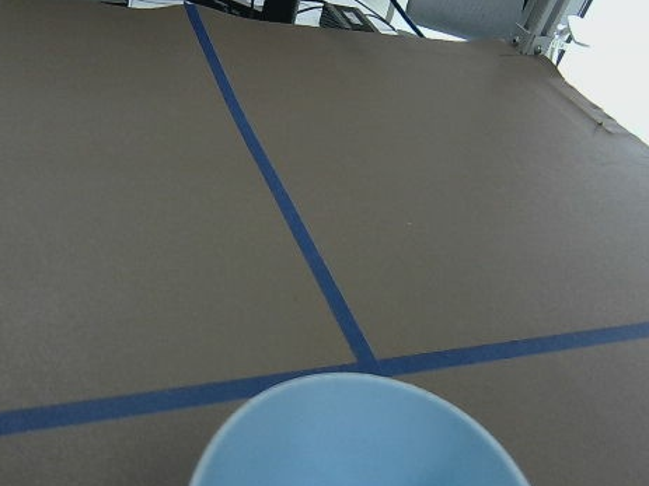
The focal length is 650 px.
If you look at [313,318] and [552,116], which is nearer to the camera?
[313,318]

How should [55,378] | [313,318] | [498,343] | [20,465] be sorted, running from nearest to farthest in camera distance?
[20,465]
[55,378]
[313,318]
[498,343]

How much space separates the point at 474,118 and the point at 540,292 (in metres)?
0.21

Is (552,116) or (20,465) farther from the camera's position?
(552,116)

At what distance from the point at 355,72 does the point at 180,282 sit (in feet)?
1.03

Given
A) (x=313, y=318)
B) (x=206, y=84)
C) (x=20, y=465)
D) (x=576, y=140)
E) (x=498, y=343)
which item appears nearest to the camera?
(x=20, y=465)

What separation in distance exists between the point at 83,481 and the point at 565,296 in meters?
0.29

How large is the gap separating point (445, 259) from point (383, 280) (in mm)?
51

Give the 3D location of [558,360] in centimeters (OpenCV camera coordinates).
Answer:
(12.3, 6.2, 34.9)

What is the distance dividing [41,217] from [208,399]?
0.431 ft

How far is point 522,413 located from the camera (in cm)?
31.2

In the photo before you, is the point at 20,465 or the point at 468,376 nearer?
the point at 20,465

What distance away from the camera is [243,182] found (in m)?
0.39

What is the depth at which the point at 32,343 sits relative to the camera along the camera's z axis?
26.1 cm

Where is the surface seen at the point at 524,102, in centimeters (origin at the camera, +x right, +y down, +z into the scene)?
(18.8, -13.2, 61.3)

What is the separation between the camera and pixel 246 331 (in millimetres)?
300

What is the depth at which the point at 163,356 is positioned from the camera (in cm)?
27.6

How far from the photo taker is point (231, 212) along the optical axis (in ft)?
1.20

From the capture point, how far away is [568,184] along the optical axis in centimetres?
50.9

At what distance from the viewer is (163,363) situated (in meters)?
0.27

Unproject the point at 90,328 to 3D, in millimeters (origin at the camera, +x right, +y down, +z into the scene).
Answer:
(-101, 37, 275)

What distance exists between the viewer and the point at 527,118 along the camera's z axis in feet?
1.92

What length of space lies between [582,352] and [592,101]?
0.39 metres
